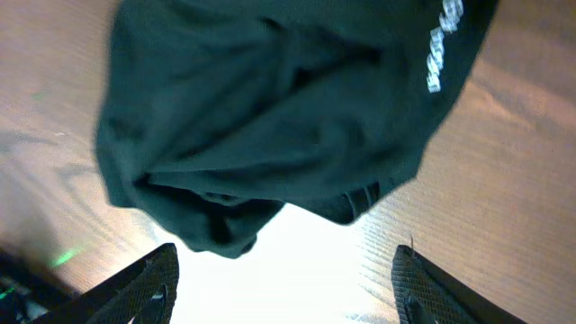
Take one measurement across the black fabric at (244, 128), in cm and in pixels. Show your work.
Real size ≈ 26.3 cm
Endpoints: (99, 128), (436, 128)
Size in the image = 436 - 99 = 337 px
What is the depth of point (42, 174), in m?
0.333
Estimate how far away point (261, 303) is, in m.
0.293
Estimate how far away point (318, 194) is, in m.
0.201
